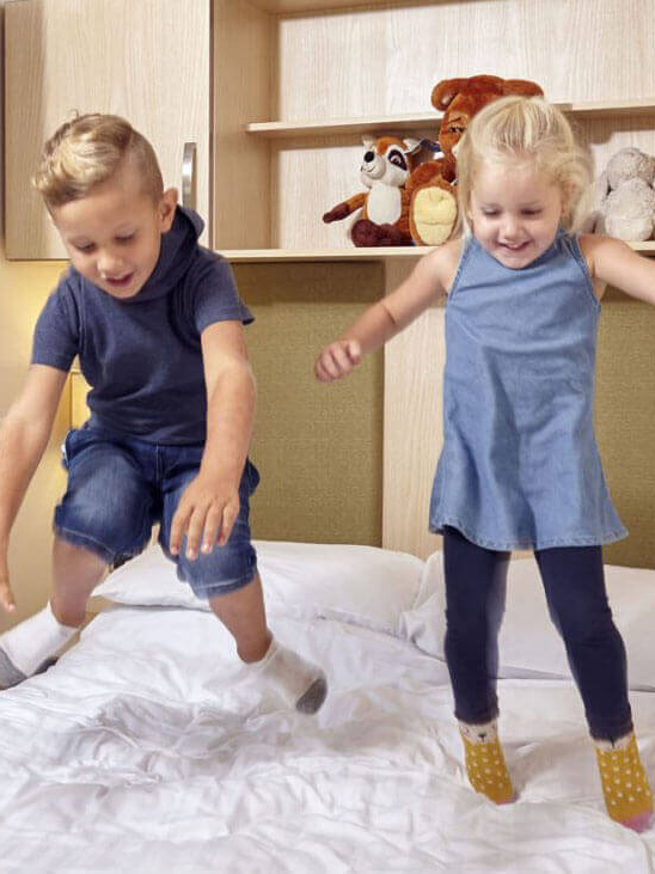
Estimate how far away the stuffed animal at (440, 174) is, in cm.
264.8
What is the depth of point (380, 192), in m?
2.787
